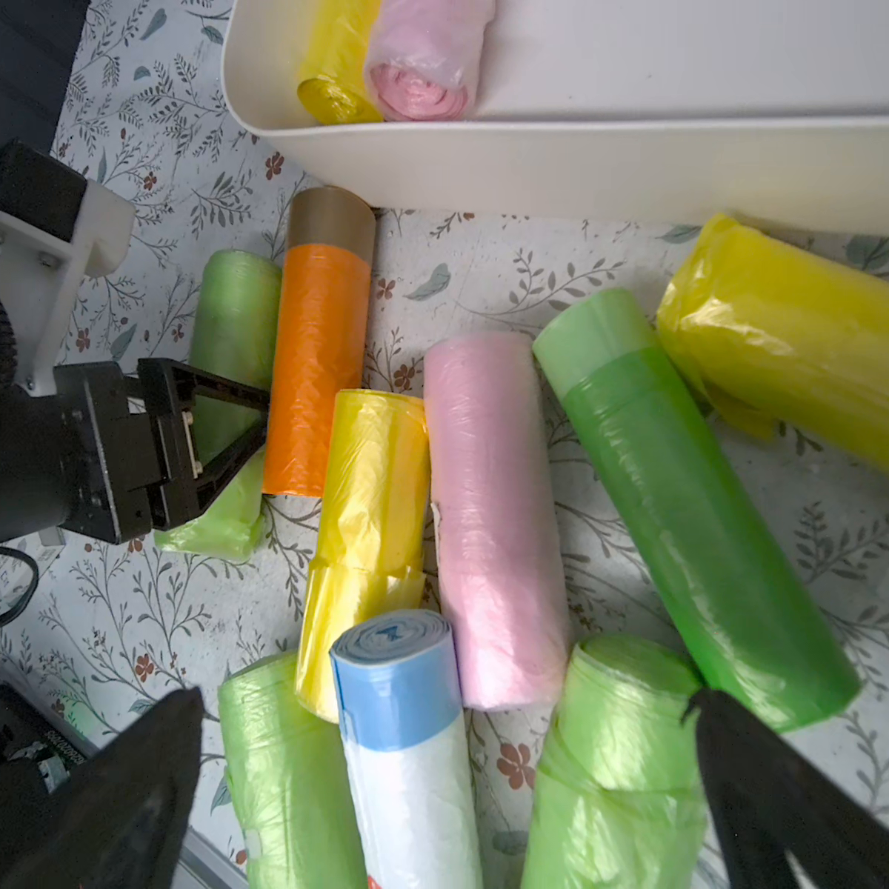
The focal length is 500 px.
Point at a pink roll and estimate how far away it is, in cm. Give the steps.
Position in the image: (492, 495)
Edge pixels: (435, 527), (554, 513)
Size in the image = sqrt((554 - 435)^2 + (527 - 513)^2) = 120 px
True size ≈ 4.6 cm
Distance = focal length * true size / size in the image = 500 * 4.6 / 120 = 19.2 cm
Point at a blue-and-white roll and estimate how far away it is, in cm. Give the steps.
Position in the image: (393, 658)
Edge pixels: (346, 761), (467, 745)
Size in the image = sqrt((467 - 346)^2 + (761 - 745)^2) = 122 px
True size ≈ 4.4 cm
Distance = focal length * true size / size in the image = 500 * 4.4 / 122 = 18.0 cm
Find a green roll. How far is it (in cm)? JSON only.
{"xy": [749, 621], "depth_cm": 15.5}
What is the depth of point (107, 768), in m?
0.074
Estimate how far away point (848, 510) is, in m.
0.180
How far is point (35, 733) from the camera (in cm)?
34.0
